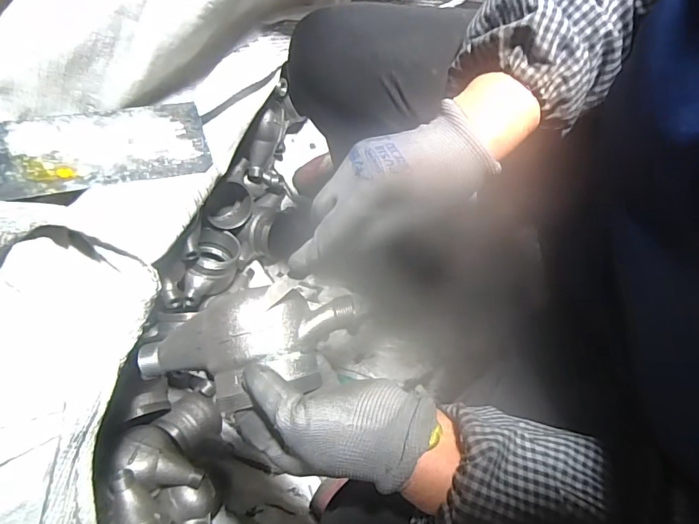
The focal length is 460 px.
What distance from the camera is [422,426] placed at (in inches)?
10.83

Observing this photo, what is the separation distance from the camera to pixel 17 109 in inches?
21.61

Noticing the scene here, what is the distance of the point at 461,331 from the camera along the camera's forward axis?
72.5 cm

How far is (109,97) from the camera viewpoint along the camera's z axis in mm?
572

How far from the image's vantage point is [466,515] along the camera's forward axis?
23.8 cm

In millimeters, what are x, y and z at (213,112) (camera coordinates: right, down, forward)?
(-187, -207, 633)

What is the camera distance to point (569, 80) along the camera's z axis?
0.275 m

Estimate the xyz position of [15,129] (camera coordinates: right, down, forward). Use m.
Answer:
(-0.386, -0.154, 0.544)

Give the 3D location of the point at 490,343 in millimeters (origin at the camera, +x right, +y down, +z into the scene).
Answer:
(223, 128, 712)

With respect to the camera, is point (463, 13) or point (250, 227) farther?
point (250, 227)

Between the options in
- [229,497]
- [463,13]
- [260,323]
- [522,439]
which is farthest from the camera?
[229,497]

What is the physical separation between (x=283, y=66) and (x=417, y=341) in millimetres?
453

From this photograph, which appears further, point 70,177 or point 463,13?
point 70,177

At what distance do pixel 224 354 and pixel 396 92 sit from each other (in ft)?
0.793

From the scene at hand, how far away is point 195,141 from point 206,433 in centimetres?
40.5

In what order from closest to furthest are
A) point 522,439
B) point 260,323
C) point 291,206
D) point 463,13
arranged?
point 522,439
point 260,323
point 463,13
point 291,206

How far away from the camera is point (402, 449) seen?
0.871ft

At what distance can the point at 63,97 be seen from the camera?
560mm

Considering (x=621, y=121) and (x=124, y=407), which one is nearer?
(x=621, y=121)

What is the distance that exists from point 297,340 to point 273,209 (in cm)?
47.8

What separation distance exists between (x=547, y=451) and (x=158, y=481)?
21.02 inches

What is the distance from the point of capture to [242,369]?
0.315 m
